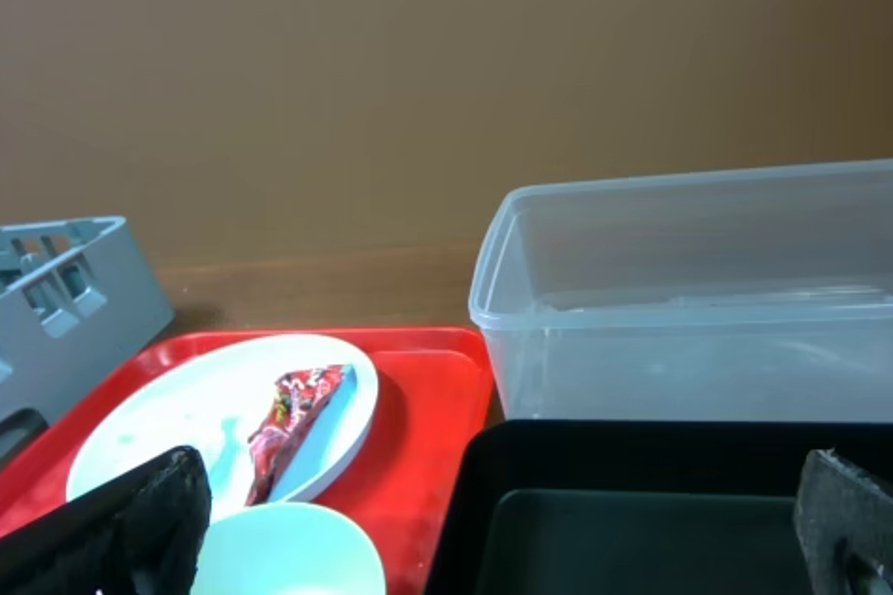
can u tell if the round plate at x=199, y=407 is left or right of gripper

left

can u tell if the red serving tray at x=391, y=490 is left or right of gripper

left

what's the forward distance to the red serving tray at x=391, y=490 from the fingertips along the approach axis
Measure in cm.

18.4

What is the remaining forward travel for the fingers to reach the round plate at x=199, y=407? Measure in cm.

26.8

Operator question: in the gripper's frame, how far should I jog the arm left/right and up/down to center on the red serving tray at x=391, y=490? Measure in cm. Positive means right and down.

(-6.3, 19.2)

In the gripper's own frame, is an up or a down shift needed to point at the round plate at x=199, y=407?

down

